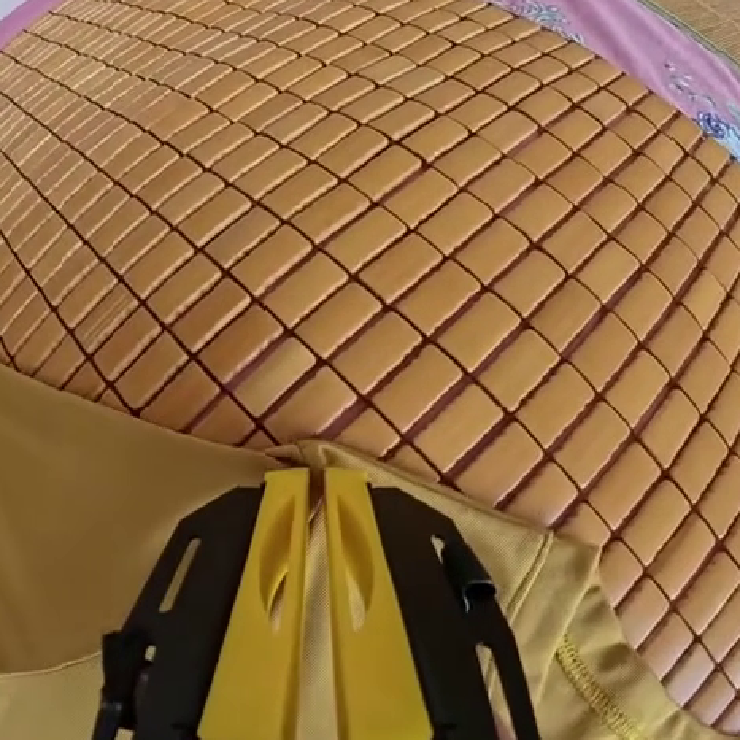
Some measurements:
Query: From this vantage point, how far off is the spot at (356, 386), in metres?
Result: Depth: 0.191m.
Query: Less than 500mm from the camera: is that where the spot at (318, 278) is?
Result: yep
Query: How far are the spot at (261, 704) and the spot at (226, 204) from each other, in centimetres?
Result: Best guess: 23.6cm.
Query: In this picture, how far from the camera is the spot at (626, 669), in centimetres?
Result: About 14.5cm.
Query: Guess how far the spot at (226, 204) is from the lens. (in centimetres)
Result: The spot at (226, 204) sits about 23.1cm away.
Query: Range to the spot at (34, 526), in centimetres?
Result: Close to 17.5cm.
